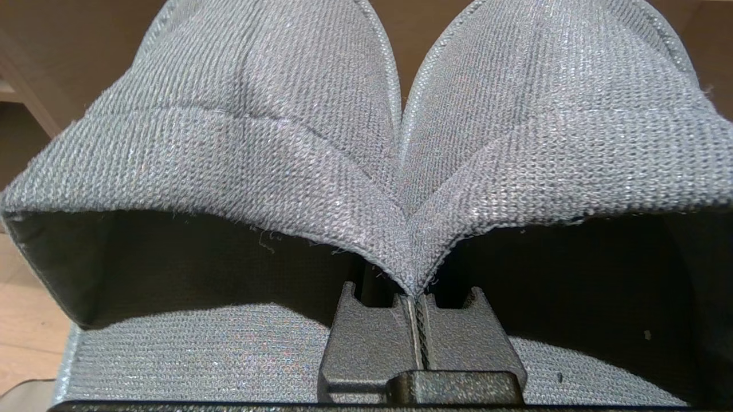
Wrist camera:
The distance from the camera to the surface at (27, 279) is 82.8cm.
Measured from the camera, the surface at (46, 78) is 59.9cm away.
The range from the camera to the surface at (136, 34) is 77.1cm.
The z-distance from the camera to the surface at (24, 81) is 56.9cm.
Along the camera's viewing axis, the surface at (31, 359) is 71.5cm out.
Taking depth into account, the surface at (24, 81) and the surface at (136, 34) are 26.6cm apart.
